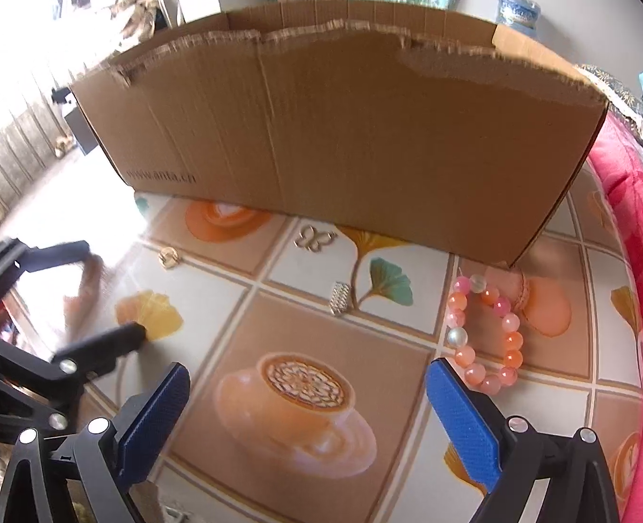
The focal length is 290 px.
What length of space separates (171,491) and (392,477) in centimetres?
10.0

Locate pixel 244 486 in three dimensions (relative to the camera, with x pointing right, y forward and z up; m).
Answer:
(-0.031, 0.093, -0.094)

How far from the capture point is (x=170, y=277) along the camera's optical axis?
0.159 metres

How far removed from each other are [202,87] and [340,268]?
11.7 centimetres

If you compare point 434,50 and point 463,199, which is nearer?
point 434,50

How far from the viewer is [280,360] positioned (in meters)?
0.128

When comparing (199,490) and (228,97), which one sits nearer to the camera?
(199,490)

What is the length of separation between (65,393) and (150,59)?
158mm

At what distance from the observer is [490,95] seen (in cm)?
8.0

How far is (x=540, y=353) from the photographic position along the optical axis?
0.378ft

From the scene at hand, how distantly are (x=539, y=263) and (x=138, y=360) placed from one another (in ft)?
0.792

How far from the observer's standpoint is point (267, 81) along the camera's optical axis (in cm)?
10.5

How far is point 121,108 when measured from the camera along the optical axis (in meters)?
0.134

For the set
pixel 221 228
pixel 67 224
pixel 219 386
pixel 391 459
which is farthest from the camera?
pixel 67 224

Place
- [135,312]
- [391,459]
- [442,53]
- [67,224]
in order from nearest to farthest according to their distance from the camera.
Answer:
1. [442,53]
2. [391,459]
3. [135,312]
4. [67,224]

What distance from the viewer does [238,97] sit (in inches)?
4.58

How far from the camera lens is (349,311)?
0.462 feet

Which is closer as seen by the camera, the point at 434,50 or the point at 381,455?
the point at 434,50

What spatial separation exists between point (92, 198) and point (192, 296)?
7.31 inches

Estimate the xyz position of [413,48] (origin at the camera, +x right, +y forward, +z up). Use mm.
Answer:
(32, 78, 74)

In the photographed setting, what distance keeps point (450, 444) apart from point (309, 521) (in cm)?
6.8

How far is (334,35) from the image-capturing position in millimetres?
82

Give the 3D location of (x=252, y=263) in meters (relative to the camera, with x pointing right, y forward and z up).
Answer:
(-0.038, 0.161, -0.001)
